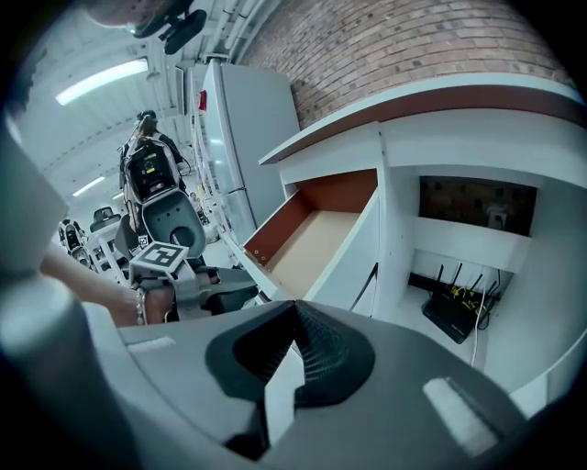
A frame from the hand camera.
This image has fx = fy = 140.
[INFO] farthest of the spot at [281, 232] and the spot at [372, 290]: the spot at [281, 232]
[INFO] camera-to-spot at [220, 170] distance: 782 millimeters
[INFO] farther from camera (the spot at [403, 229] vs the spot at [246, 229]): the spot at [246, 229]
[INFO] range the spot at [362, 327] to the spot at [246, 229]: 789 millimeters
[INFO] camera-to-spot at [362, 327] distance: 63 millimeters
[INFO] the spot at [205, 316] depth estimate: 128 millimeters
